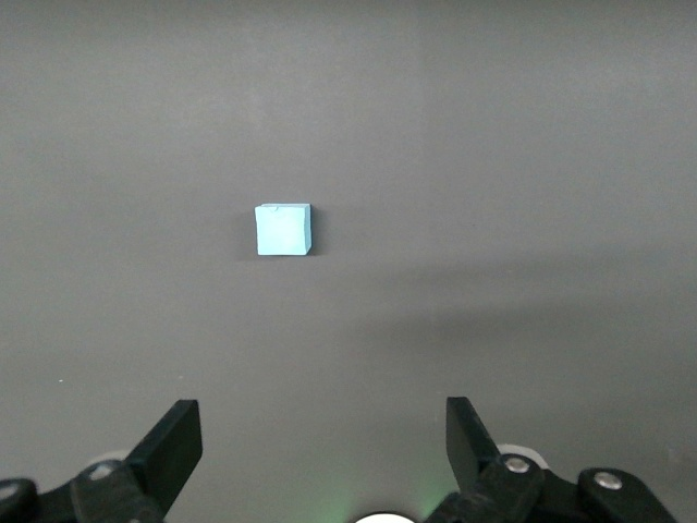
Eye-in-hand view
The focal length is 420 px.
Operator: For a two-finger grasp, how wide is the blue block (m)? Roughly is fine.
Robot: 0.07 m.
